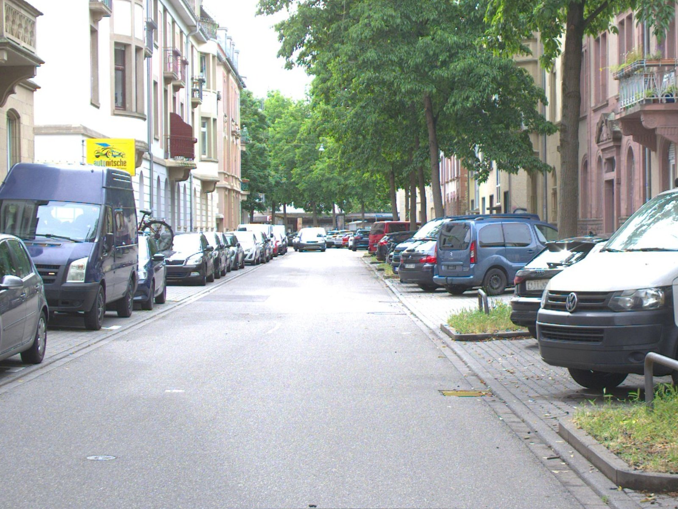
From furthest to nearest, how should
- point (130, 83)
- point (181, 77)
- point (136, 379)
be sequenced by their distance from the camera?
point (181, 77) → point (130, 83) → point (136, 379)

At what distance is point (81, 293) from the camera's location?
840 inches

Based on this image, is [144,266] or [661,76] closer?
[144,266]

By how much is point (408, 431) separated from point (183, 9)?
5161cm

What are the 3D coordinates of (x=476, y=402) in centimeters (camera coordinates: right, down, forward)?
(125, 134, 1326)

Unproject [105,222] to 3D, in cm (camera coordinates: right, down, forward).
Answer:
(-376, -51, 2342)

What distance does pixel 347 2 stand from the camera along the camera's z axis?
48.5 m

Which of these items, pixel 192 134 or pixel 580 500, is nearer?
pixel 580 500

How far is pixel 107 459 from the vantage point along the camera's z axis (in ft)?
31.6

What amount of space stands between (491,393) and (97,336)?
8035mm

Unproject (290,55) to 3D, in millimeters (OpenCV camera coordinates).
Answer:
(-1619, -6600, 48743)

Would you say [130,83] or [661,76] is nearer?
[661,76]

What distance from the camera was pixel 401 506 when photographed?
8.14 m

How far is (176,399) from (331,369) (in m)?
3.39

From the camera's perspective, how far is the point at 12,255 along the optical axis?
50.4 feet

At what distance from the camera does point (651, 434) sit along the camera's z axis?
32.2 feet

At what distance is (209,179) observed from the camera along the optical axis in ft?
234

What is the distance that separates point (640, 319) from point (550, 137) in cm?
4536

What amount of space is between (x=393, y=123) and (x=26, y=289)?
48.0 meters

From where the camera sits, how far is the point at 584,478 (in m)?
9.19

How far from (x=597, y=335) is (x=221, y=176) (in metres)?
62.5

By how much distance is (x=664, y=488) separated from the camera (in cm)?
831

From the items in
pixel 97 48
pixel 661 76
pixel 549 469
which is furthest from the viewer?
pixel 97 48
